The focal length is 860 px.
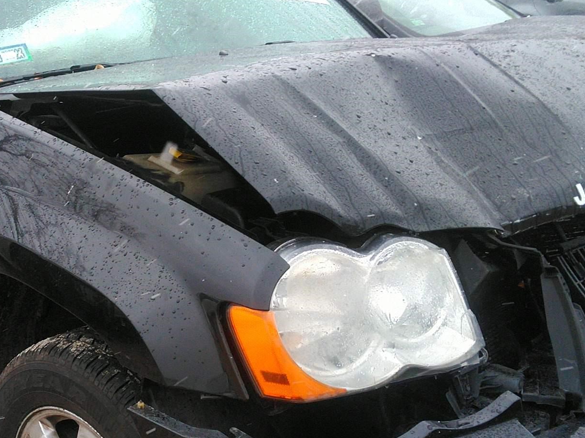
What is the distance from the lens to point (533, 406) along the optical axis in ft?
5.65

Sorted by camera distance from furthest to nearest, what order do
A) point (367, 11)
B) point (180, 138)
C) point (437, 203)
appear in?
point (367, 11) → point (180, 138) → point (437, 203)

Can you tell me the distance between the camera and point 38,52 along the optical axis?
246 cm

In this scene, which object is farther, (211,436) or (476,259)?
(476,259)

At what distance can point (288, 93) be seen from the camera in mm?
1954

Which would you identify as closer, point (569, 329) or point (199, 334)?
point (199, 334)

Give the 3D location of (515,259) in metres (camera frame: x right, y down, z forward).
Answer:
(0.48, 0.09, 1.92)

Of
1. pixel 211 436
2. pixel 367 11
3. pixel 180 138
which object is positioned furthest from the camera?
pixel 367 11

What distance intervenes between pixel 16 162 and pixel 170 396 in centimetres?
72

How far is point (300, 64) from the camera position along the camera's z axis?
2.15 metres

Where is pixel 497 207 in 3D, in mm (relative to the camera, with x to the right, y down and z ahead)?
(424, -23, 1843)

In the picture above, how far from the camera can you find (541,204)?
1.90 m

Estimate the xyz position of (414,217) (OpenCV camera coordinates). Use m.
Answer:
(0.24, 0.00, 1.73)

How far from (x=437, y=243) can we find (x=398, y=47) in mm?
828

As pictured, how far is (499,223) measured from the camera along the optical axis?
5.92 feet

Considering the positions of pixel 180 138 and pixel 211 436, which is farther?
pixel 180 138

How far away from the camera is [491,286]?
1.90 metres

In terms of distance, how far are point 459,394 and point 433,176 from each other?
458mm

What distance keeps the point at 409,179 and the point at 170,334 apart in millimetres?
605

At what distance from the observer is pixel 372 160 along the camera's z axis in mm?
1821

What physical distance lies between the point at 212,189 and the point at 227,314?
1.61 feet

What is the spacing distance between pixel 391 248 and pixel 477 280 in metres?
0.29

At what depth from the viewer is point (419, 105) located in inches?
81.7
